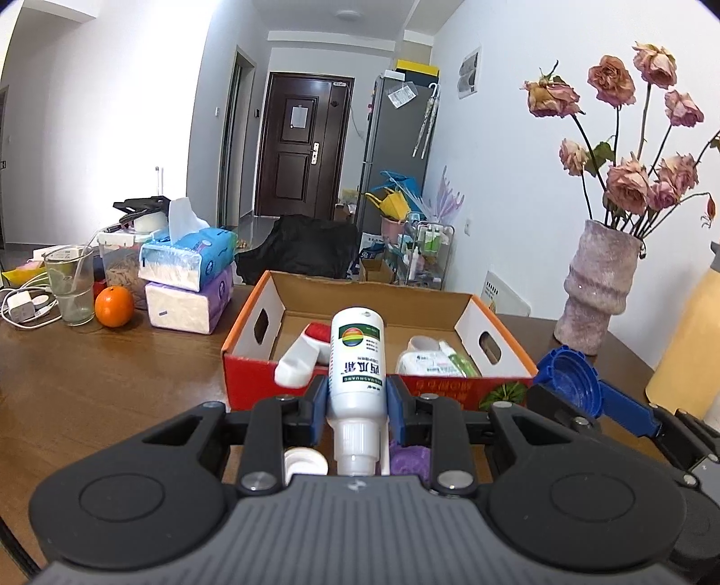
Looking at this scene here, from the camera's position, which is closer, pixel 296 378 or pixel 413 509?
pixel 413 509

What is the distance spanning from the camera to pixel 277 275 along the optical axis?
1.604 feet

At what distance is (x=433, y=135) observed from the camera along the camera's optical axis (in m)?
2.680

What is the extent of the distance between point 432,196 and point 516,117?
4.164 ft

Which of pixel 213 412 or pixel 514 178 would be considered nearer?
pixel 213 412

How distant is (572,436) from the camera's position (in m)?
0.071

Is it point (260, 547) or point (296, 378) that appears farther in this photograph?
point (296, 378)

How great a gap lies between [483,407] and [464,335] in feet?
0.633

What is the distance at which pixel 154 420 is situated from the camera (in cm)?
27.3

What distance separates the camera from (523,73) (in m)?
1.173

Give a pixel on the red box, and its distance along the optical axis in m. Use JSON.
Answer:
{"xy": [427, 305], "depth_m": 0.523}

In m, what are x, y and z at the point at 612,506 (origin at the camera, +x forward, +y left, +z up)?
(0.041, -0.048, -0.039)

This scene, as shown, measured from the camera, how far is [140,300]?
0.446m

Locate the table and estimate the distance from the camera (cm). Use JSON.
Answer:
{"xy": [90, 373], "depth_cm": 30.2}

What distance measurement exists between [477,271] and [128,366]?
1613 mm

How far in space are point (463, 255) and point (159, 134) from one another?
243.8 cm

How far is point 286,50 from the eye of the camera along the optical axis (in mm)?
3555

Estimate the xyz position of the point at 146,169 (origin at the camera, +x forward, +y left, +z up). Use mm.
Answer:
(2192, 1726, 1058)

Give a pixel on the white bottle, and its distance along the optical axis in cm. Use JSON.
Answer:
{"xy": [357, 360], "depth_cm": 14.7}

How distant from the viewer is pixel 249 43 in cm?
278.4
